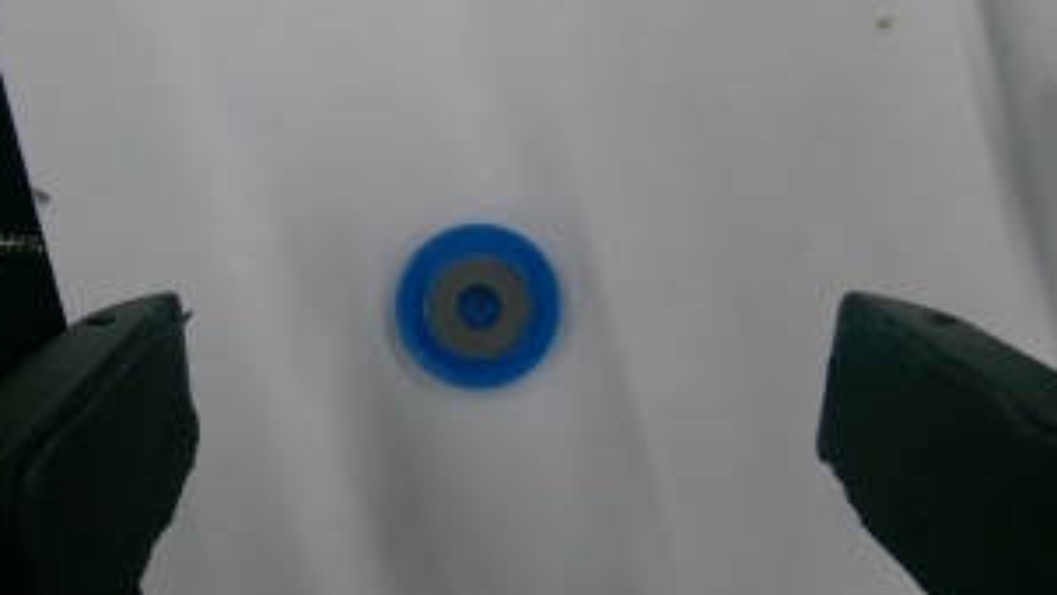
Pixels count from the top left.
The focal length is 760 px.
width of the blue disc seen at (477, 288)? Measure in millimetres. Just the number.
30
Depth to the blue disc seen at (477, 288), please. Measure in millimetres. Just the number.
139
